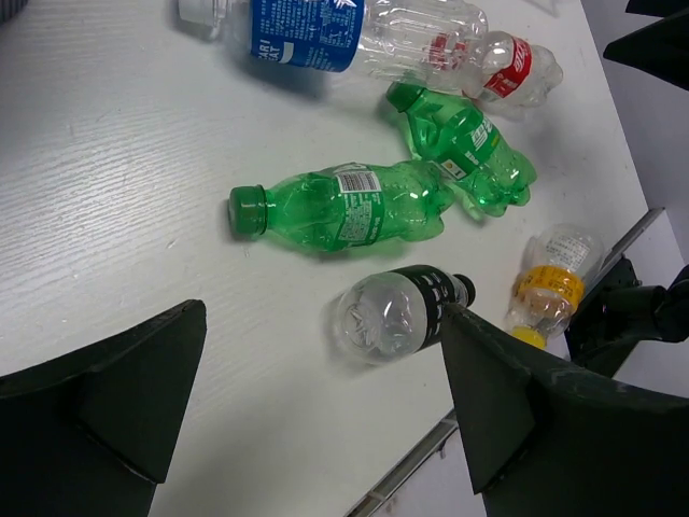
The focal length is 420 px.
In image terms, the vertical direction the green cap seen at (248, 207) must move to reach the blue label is up.
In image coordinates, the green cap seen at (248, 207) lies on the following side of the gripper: left.
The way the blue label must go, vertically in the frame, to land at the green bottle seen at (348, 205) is down.
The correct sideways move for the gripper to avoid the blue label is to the right.
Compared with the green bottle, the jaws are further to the left in the image.
